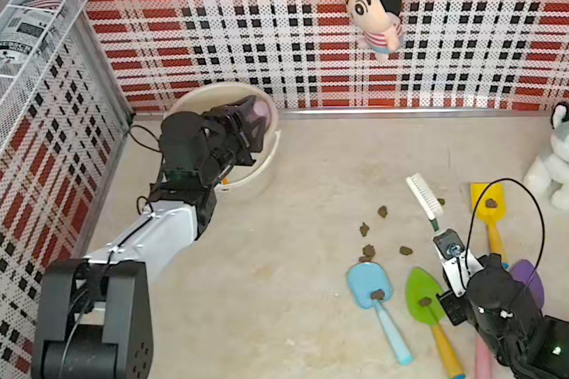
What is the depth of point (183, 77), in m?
1.208
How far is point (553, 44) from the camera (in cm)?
114.4
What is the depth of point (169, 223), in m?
0.619
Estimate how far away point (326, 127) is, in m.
1.267
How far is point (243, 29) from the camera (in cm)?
110.9
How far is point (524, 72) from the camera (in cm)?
121.1
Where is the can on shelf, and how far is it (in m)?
(29, 28), 0.790 m
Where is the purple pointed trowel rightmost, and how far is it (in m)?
(524, 272), 0.967 m
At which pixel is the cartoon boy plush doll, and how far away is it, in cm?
(373, 2), 92.1 cm
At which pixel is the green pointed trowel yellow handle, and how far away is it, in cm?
(422, 298), 93.5 cm
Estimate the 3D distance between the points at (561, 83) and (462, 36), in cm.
28.6
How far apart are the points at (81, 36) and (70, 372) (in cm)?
79.5
